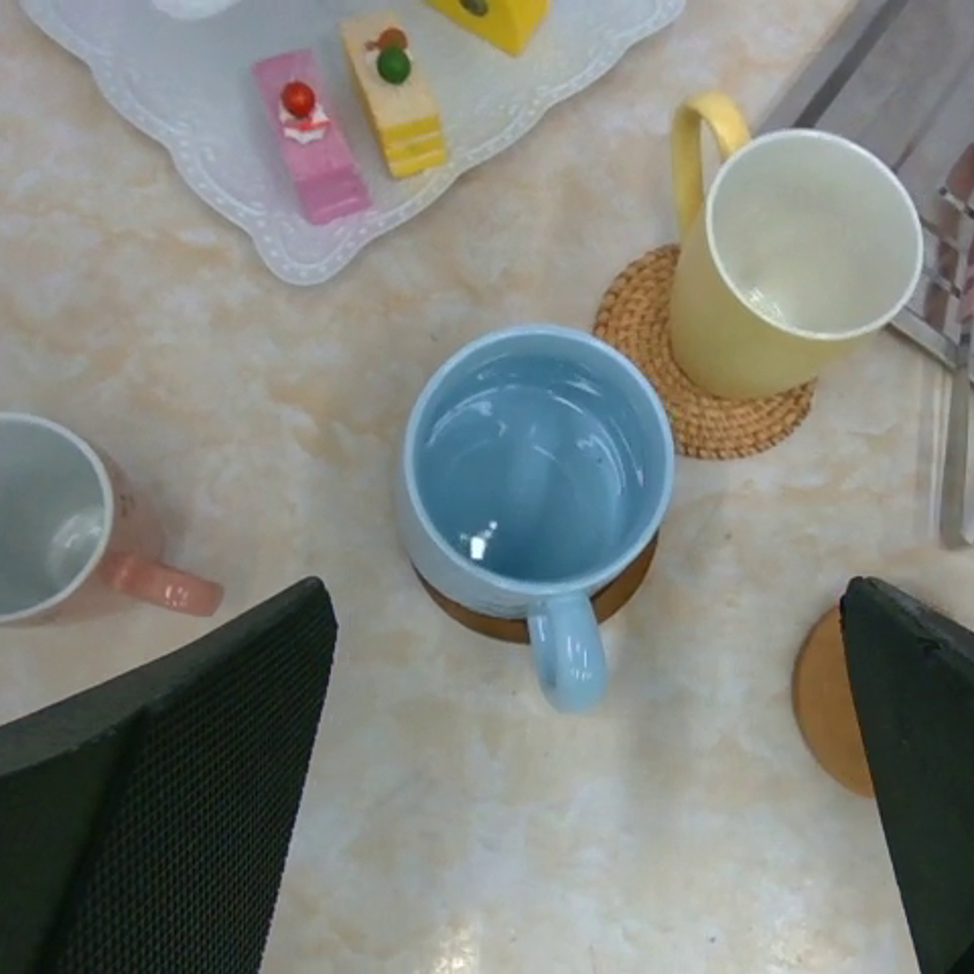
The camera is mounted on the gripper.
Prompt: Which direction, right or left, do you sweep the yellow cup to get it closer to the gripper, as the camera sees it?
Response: left

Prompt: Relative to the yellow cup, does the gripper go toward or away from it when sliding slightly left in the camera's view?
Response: away from

